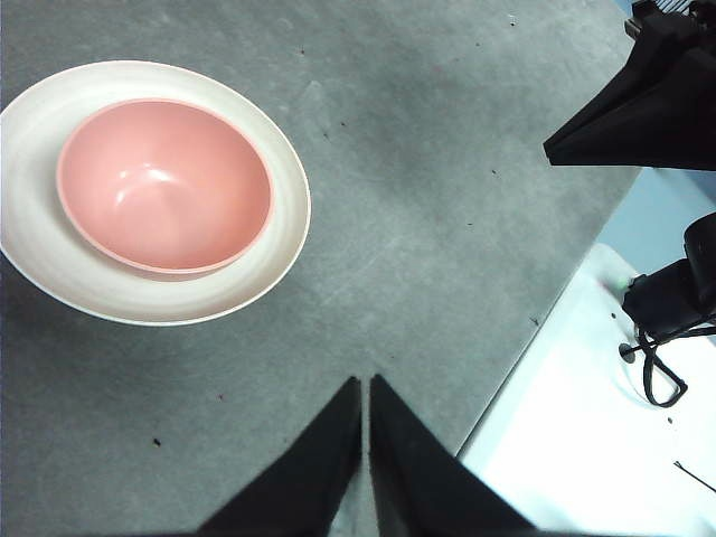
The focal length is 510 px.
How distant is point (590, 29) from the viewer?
29.35 inches

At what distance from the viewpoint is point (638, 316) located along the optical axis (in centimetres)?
51.4

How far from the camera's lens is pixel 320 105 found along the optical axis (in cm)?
45.8

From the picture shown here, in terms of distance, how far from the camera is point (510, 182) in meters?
0.526

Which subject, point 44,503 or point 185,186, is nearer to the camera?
point 44,503

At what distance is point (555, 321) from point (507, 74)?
312mm

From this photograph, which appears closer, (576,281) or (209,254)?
(209,254)

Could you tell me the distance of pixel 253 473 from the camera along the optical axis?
309 mm

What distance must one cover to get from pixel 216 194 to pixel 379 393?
28.1 cm

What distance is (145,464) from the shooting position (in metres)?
0.288

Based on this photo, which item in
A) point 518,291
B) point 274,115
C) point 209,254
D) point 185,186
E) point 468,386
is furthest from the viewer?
point 518,291

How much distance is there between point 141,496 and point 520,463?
26.6 centimetres

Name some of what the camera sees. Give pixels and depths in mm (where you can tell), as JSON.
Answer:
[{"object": "plate", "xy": [285, 239], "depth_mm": 329}, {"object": "cable", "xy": [648, 375]}, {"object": "bowl", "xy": [163, 186], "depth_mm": 353}]

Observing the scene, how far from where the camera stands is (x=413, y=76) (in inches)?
20.86

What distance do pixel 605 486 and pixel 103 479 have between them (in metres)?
0.369

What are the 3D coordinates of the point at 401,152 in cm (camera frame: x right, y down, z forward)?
(3.2, -10.9, 47.6)

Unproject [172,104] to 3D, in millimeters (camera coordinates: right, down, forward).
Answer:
(-123, -105, 325)

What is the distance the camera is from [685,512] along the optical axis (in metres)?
0.438
